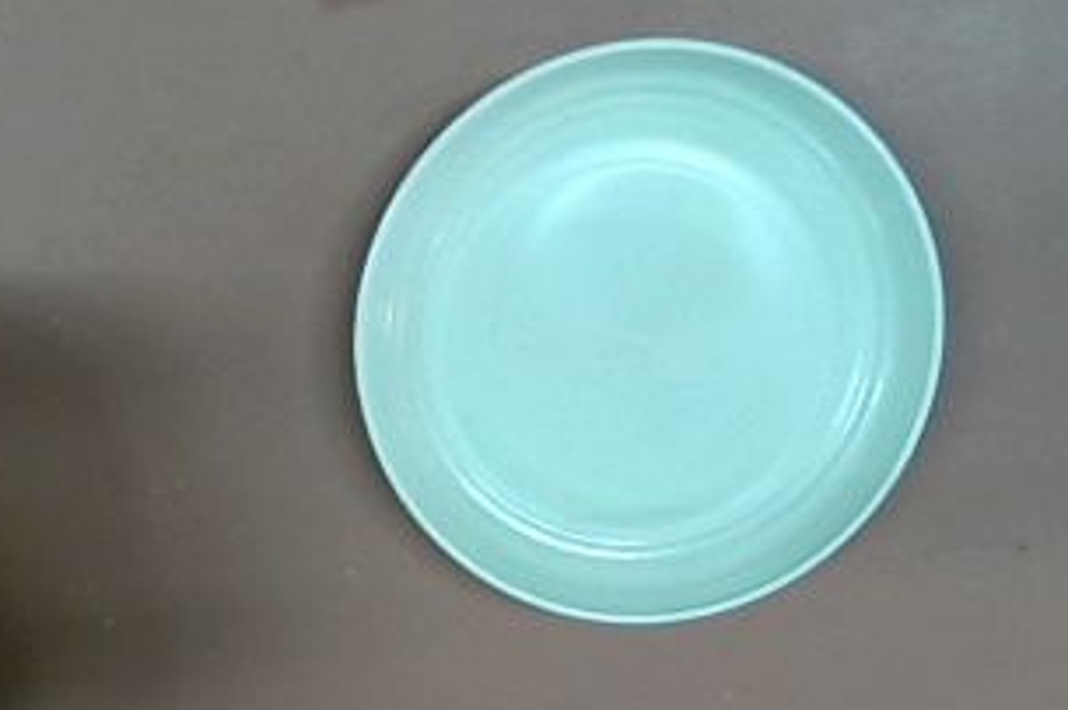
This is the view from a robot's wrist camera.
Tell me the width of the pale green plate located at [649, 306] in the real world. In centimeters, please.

20.1 centimeters

